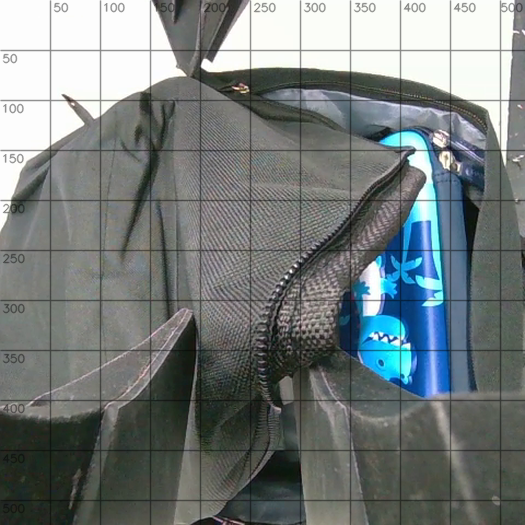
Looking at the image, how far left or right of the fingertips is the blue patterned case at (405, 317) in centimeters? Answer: right by 8.7
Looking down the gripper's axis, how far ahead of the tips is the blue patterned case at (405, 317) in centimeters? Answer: 5.0
